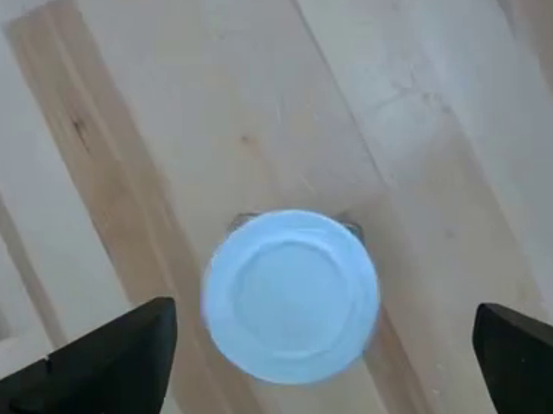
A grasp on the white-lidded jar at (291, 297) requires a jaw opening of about 43 mm.
